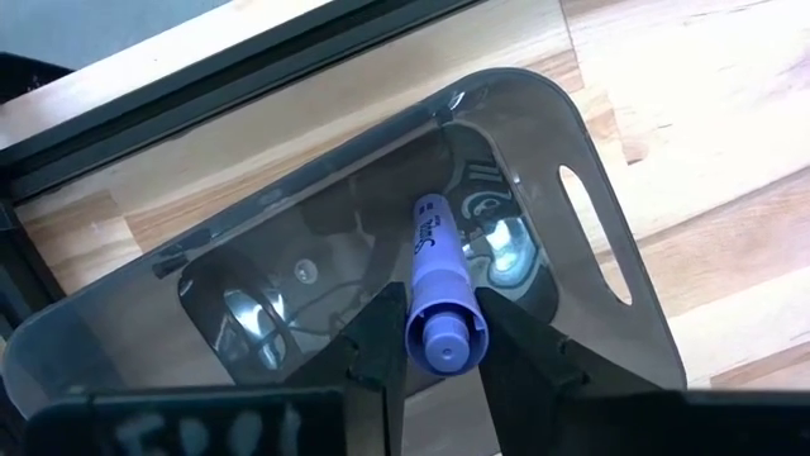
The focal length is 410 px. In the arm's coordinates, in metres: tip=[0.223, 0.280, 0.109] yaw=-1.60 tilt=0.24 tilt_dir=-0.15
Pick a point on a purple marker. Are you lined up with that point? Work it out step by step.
Purple marker: pixel (446, 329)
Spot straight below the gripper: (446, 303)
Gap right in the picture ≈ -0.004 m
Gap up in the picture ≈ 0.003 m
Picture right, in the arm's axes = (cos(yaw), sin(yaw)) = (cos(-1.60), sin(-1.60)) = (-0.029, -1.000)
Picture up, in the arm's axes = (-sin(yaw), cos(yaw)) = (1.000, -0.029)
Move = gap right × picture right + gap up × picture up = -0.004 × (-0.029, -1.000) + 0.003 × (1.000, -0.029) = (0.003, 0.004) m
Goal = tip + move = (0.223, 0.280) + (0.003, 0.004) = (0.226, 0.284) m
Length of the move = √(0.003² + 0.004²) = 0.005 m
Lined up (within 0.02 m)? 0.005 < 0.02, so yes
